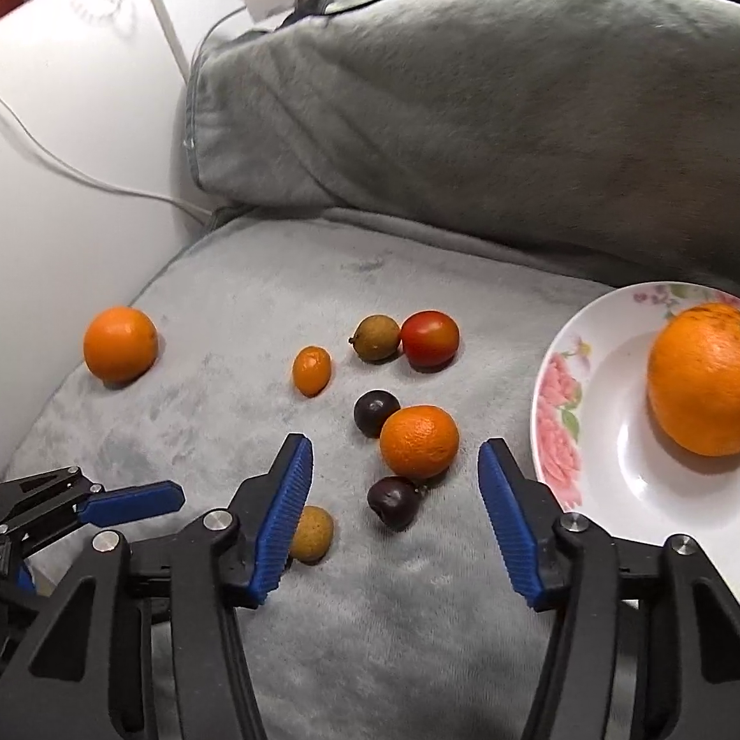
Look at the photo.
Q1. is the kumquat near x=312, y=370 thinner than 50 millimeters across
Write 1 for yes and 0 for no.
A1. 1

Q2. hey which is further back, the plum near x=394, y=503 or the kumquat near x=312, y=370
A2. The kumquat.

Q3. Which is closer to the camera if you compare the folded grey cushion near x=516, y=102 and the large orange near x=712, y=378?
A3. The large orange.

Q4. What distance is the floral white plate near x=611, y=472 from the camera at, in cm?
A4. ~15.3 centimeters.

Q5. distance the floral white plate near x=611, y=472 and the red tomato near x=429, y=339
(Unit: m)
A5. ~0.117 meters.

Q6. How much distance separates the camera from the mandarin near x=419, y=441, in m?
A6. ~0.164 meters.

